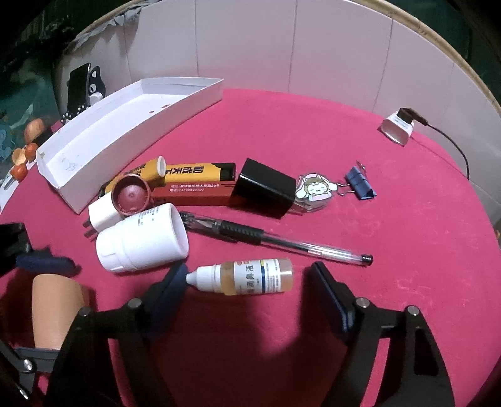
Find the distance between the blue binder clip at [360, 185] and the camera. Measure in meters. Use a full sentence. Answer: Measured from the camera, the blue binder clip at [360, 185] is 0.158 m away.
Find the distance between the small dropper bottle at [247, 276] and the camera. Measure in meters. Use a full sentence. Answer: Measured from the camera, the small dropper bottle at [247, 276] is 0.099 m away.
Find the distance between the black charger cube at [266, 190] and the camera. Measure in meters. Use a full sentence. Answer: Measured from the camera, the black charger cube at [266, 190] is 0.129 m away.
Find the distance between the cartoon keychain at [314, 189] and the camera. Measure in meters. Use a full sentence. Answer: Measured from the camera, the cartoon keychain at [314, 189] is 0.147 m away.
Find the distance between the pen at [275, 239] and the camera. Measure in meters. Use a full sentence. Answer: Measured from the camera, the pen at [275, 239] is 0.128 m away.
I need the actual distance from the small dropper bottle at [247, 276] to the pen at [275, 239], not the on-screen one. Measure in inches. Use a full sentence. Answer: Taking depth into account, the small dropper bottle at [247, 276] and the pen at [275, 239] are 1.5 in apart.
